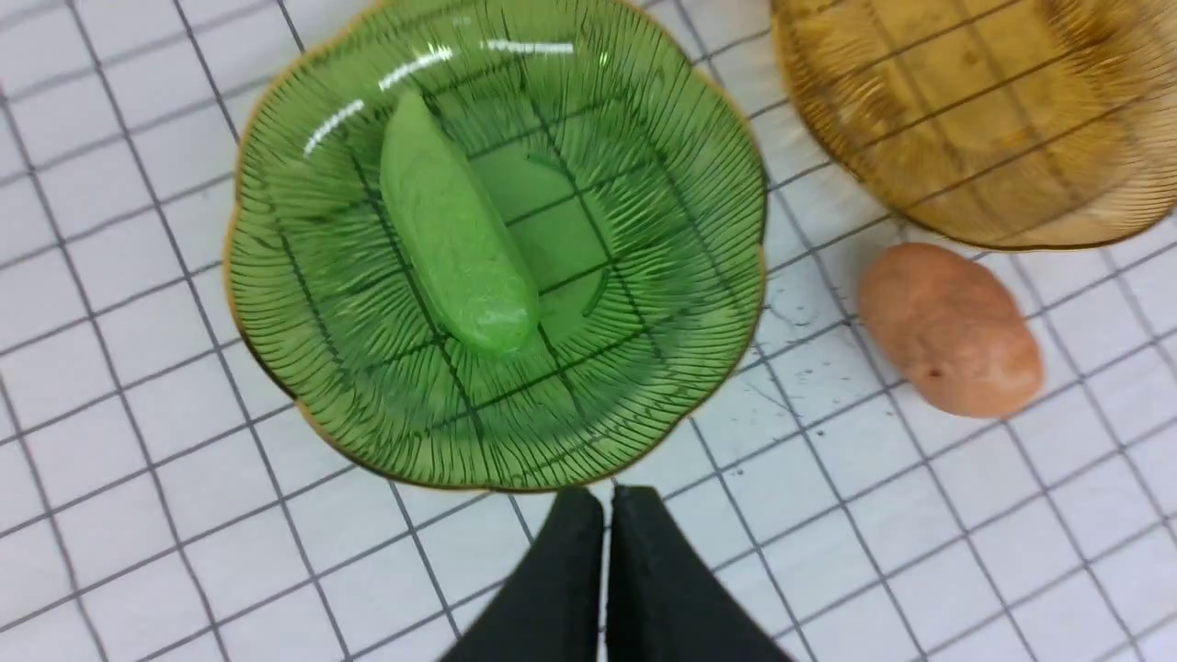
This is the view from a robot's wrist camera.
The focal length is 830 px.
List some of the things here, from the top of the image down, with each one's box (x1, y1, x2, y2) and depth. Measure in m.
green glass bowl: [224, 0, 765, 490]; 0.429 m
amber glass bowl: [773, 0, 1177, 250]; 0.455 m
green cucumber: [380, 90, 539, 355]; 0.369 m
brown potato: [859, 244, 1044, 417]; 0.368 m

